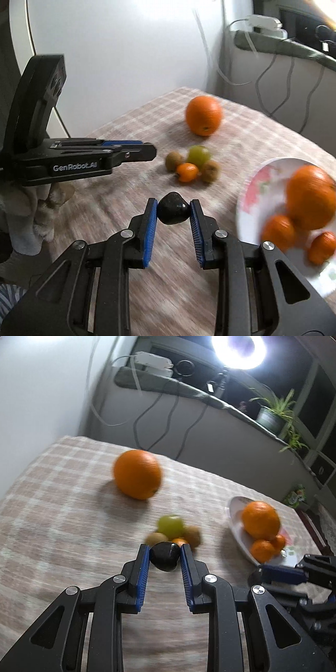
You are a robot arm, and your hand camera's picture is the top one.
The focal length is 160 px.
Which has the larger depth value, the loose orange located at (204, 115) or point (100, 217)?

The farther one is the loose orange located at (204, 115).

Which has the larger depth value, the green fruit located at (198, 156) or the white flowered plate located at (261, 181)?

The farther one is the green fruit.

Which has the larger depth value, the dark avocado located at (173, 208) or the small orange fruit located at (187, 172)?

The farther one is the small orange fruit.

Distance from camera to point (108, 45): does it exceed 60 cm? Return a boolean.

False

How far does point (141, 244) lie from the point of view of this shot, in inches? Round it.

Roughly 3 in from the viewpoint.

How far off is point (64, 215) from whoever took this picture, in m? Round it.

About 0.18 m from the camera.

